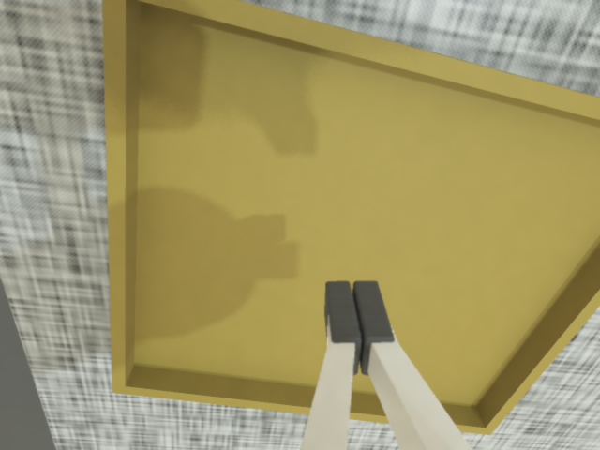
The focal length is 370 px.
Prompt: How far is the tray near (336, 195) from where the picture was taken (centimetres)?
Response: 16.2 cm

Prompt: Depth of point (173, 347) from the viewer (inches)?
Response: 8.1 in

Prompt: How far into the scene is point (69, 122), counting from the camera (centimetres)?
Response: 14.5 cm

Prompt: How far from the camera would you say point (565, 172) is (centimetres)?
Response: 16.0 cm

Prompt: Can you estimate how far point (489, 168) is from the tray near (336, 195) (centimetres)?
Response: 6.5 cm

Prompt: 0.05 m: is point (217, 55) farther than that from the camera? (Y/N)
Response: Y

